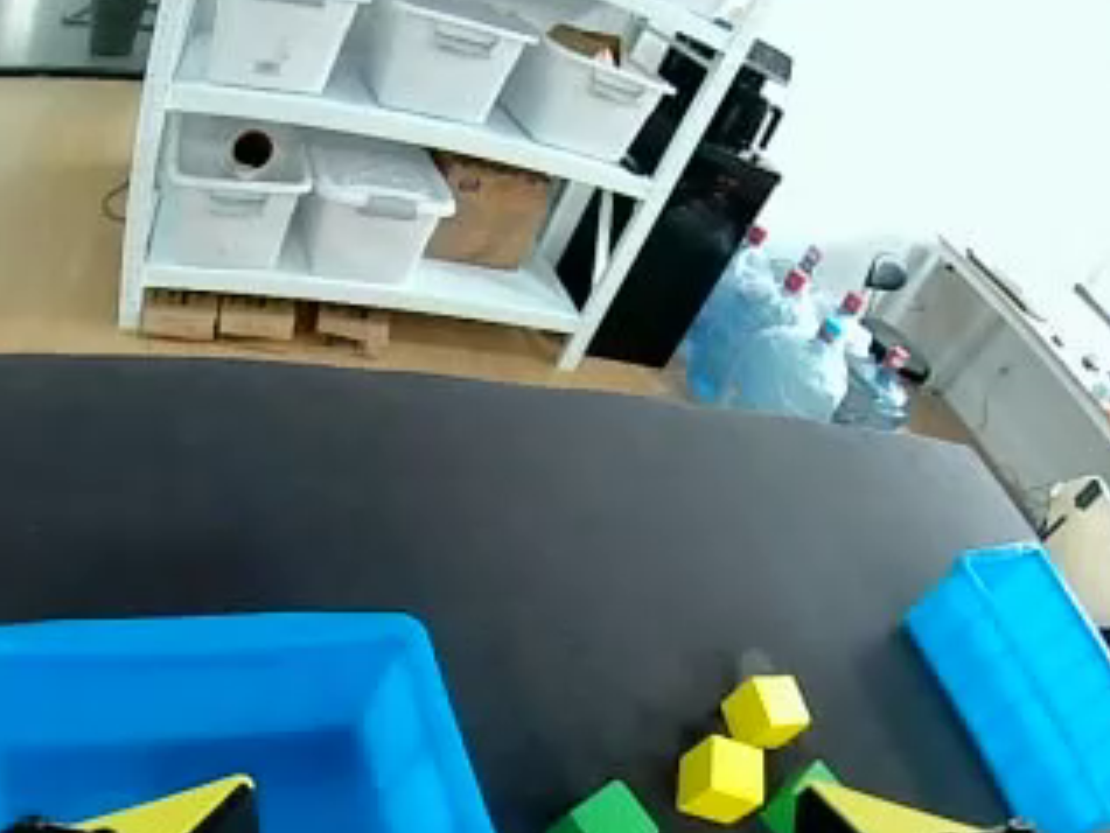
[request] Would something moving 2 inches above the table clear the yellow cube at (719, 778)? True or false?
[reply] True.
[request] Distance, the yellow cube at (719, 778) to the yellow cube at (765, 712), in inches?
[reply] Roughly 2.2 inches.
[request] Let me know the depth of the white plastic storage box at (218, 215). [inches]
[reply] Roughly 50.6 inches.
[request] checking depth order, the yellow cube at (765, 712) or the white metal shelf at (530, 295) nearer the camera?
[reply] The yellow cube.
